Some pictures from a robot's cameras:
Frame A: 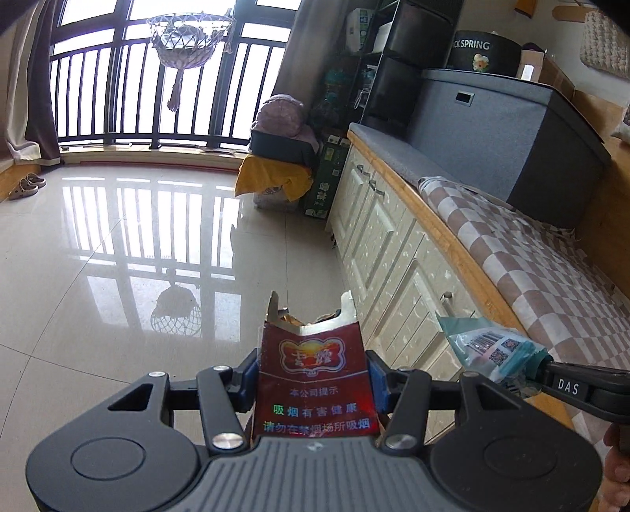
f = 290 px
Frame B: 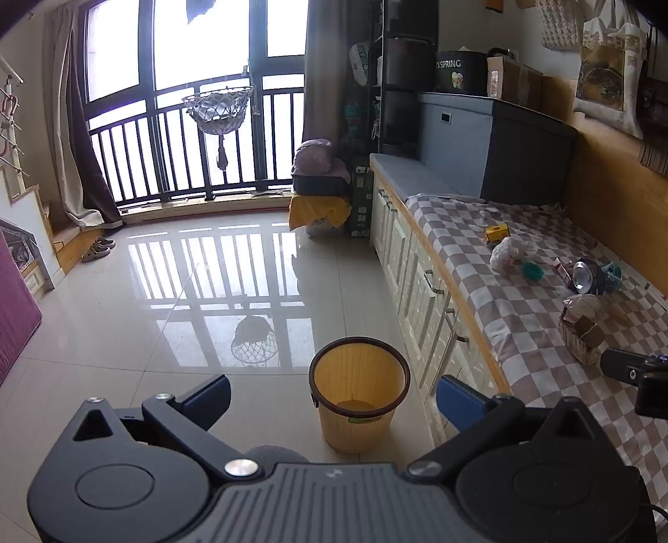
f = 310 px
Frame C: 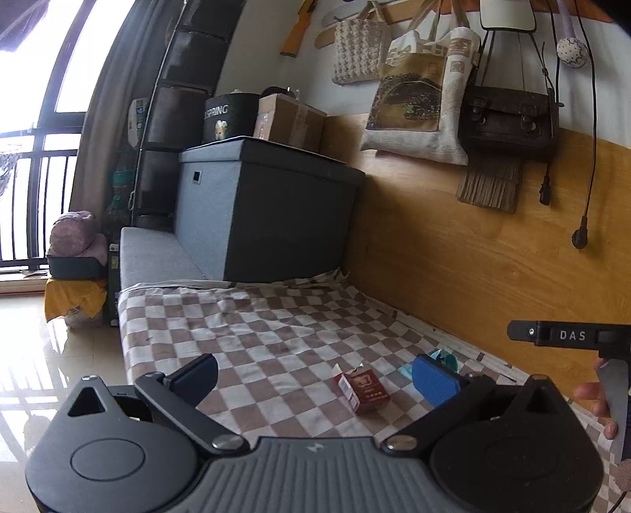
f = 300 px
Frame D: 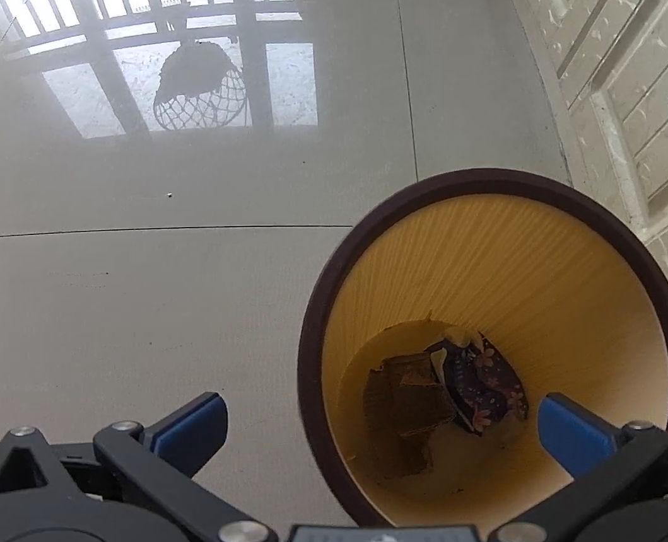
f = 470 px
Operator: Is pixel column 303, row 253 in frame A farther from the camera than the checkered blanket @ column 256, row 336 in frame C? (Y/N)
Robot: Y
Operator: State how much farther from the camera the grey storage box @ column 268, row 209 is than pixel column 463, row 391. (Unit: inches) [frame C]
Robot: 22.4
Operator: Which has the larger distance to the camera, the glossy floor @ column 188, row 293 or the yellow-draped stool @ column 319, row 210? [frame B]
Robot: yellow-draped stool
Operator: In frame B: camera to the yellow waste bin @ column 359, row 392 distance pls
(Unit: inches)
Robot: 37.2
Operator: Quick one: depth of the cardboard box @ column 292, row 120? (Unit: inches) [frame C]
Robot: 32.8
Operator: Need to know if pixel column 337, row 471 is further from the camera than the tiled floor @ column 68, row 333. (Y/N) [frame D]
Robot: N
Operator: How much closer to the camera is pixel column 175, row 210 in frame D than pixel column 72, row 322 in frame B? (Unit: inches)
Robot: 26.6
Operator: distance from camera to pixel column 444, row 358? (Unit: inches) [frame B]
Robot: 28.7
